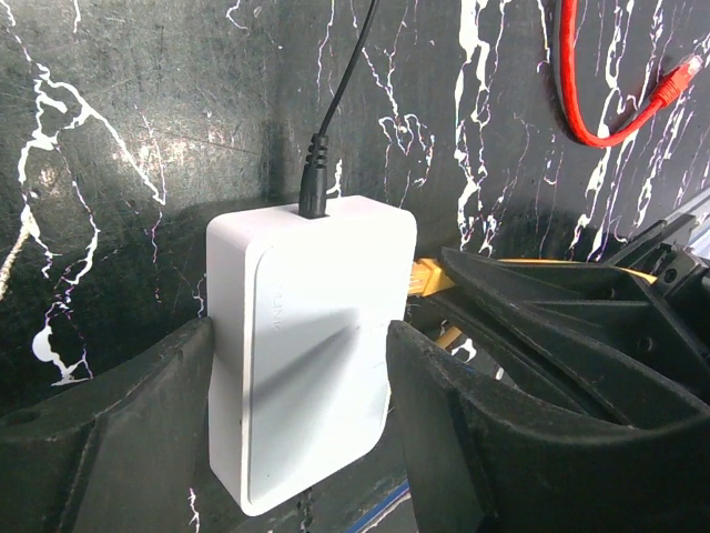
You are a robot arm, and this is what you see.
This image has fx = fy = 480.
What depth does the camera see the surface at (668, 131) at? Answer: 15.3 in
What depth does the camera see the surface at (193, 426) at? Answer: 4.7 in
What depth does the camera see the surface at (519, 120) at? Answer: 9.2 in
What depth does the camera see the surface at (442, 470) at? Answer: 3.6 in
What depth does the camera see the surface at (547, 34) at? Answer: 8.9 in
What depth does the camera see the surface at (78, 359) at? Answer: 4.7 in
